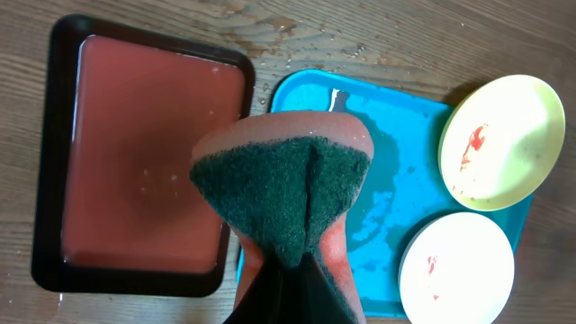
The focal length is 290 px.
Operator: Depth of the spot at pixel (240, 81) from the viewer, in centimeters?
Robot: 33.3 cm or so.
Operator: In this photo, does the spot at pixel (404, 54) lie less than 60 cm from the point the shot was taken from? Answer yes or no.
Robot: yes
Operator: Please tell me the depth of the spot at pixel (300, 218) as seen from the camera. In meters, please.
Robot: It's 0.094 m away.
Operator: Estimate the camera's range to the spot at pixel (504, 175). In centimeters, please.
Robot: It's 42.7 cm away.
